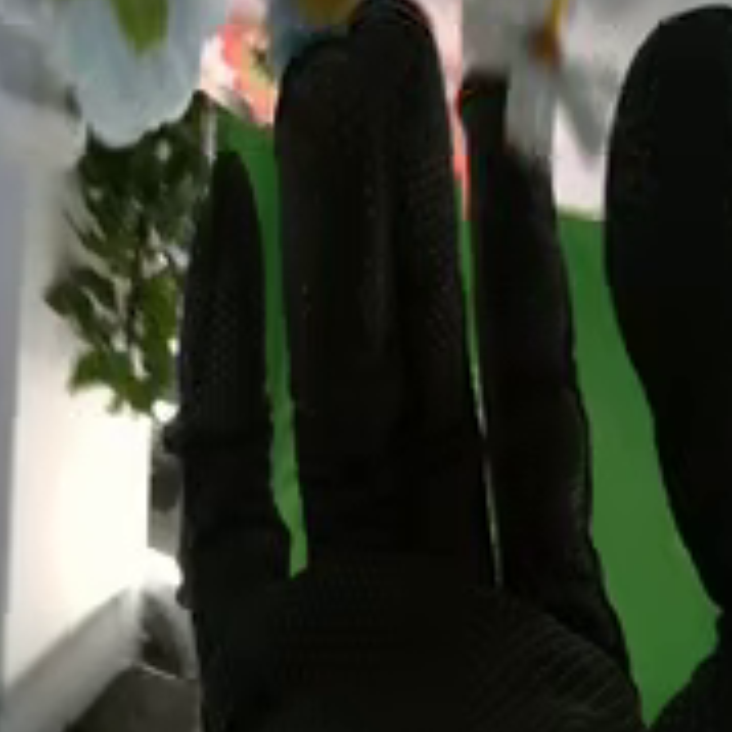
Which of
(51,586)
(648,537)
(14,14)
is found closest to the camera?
(648,537)

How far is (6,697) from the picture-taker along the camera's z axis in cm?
282.8

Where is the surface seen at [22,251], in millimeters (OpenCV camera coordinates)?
(-1863, -353, 2640)

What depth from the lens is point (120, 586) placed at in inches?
140.52

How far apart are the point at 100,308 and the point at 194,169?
81.3cm

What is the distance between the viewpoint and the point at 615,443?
47.09 inches

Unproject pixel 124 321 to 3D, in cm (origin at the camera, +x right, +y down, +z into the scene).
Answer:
(-148.0, -15.8, 295.6)

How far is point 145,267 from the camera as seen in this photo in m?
2.907

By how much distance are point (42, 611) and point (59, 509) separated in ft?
1.163

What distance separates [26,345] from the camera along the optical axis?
271.5 centimetres

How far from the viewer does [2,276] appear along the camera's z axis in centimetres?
265.9

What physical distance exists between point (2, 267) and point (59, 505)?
0.873 metres

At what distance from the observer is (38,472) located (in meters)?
2.875

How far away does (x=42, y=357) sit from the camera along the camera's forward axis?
2.812 meters

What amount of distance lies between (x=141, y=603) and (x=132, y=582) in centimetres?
11.3

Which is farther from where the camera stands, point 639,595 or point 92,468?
point 92,468

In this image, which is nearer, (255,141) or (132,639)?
(255,141)

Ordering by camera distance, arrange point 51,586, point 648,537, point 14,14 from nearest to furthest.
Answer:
point 648,537 < point 14,14 < point 51,586

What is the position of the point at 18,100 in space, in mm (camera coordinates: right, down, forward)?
(-1762, -764, 2461)

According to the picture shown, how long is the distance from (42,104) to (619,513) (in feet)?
9.475

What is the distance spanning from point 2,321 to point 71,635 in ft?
4.118

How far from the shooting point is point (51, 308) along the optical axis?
2.819 m
